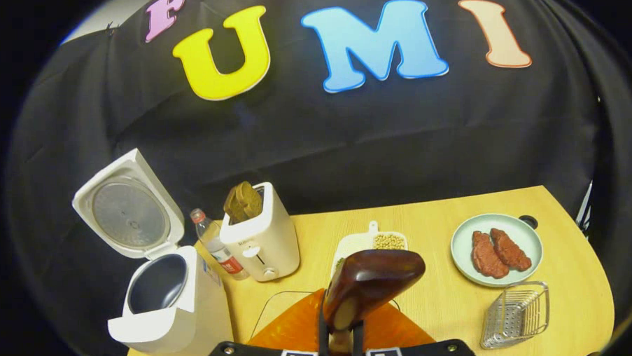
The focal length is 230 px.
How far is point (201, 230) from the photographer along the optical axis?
413 mm

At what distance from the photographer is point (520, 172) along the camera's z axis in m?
0.499

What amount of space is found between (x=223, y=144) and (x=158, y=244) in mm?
400

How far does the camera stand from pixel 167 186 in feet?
2.449

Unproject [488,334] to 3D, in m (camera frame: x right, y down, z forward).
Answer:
(0.237, 0.245, 0.165)

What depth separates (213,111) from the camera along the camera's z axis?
2.043ft

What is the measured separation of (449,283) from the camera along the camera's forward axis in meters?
0.312

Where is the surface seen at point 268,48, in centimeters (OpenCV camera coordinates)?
(-14.1, -41.1, 51.7)

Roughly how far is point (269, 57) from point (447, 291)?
2.430ft

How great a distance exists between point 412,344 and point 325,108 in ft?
1.978

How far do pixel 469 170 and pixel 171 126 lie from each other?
3.210 ft

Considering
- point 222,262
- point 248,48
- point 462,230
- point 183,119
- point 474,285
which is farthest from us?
point 183,119

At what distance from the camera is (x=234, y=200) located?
0.456m

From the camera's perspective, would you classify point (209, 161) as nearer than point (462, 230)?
No

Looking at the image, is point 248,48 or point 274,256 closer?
point 274,256

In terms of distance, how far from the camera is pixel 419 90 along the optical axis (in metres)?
0.513

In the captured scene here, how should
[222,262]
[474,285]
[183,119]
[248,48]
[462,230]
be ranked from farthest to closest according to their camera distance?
[183,119] > [248,48] > [222,262] > [462,230] > [474,285]

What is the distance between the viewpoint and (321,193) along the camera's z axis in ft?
2.307

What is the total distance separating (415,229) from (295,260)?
0.944ft

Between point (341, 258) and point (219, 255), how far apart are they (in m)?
0.270

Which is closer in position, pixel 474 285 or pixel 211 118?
pixel 474 285

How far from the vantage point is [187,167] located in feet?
2.366

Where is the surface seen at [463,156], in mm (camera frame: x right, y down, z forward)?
(426, -80, 550)
